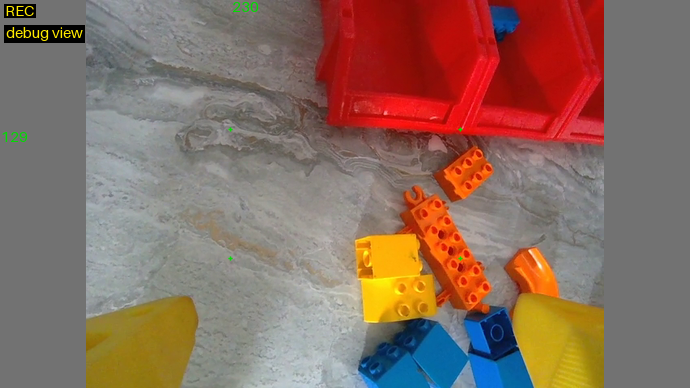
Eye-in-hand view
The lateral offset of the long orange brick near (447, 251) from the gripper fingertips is 82 millimeters right.
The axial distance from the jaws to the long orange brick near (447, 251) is 156 millimeters.
